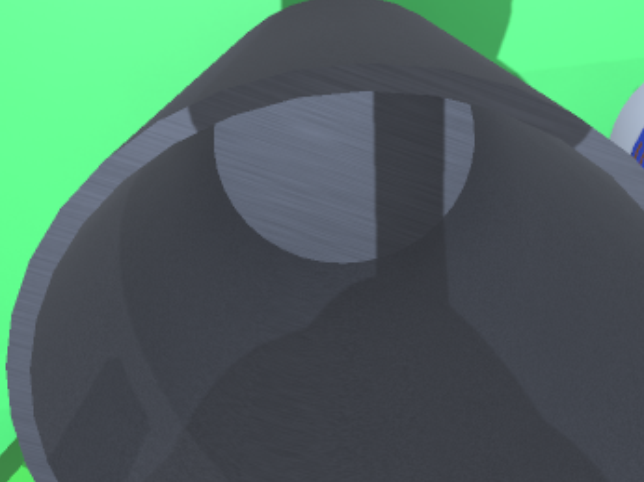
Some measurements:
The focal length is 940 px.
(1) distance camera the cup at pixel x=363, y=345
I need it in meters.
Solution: 0.20m
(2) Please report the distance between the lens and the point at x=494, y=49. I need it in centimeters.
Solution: 21cm
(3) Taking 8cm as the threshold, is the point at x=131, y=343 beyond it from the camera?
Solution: yep
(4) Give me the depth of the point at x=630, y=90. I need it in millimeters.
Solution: 209mm
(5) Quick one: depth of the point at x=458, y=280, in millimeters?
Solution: 199mm
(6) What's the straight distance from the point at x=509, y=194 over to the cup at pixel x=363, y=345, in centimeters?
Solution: 4cm
